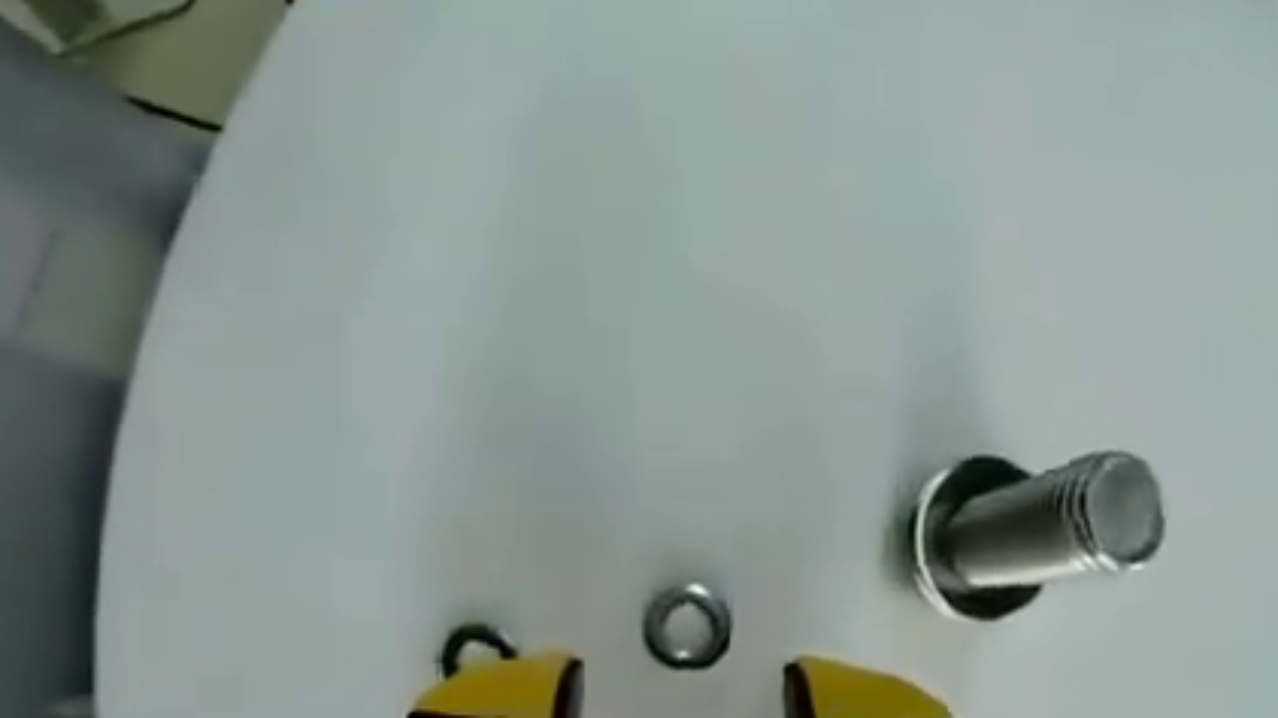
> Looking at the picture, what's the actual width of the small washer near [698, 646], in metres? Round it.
0.02 metres.
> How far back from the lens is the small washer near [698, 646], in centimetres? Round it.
13 centimetres.
